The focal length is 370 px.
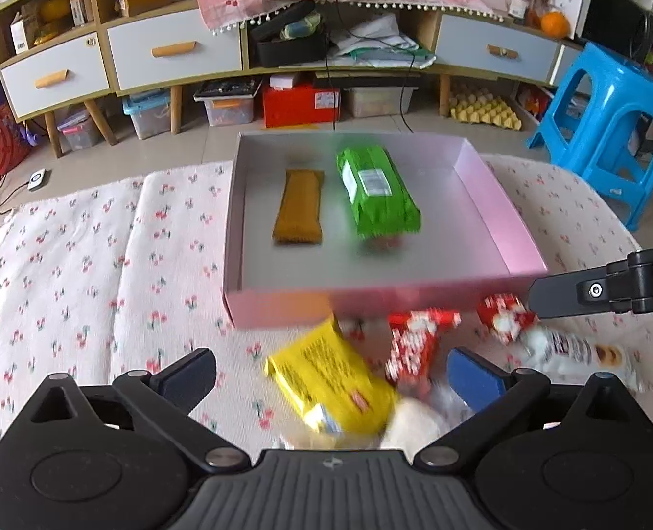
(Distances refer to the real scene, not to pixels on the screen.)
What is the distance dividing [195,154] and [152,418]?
999mm

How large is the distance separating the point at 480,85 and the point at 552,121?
0.443 m

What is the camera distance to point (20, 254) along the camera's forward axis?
0.946 feet

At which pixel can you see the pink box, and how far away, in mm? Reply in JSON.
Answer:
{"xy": [384, 303], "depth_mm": 252}

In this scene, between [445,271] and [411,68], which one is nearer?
[445,271]

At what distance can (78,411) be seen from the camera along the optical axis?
2.52 inches

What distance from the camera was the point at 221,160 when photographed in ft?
3.044

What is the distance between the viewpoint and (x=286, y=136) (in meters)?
0.349

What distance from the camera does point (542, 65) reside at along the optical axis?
942 mm

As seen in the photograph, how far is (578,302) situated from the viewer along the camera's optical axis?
0.124 m

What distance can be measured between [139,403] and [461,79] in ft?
4.925

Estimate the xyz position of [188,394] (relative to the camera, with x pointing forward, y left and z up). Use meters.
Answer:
(0.106, 0.044, -0.042)

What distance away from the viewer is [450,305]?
0.875 ft

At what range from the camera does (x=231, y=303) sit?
23.1 cm

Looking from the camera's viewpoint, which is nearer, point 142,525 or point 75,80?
point 142,525

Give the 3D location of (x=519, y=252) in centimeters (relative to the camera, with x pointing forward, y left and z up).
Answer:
(29.3, -17.2, 1.1)

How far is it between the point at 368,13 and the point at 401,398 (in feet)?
3.473

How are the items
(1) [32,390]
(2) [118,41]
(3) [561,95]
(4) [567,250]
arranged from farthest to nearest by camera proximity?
(3) [561,95], (2) [118,41], (4) [567,250], (1) [32,390]
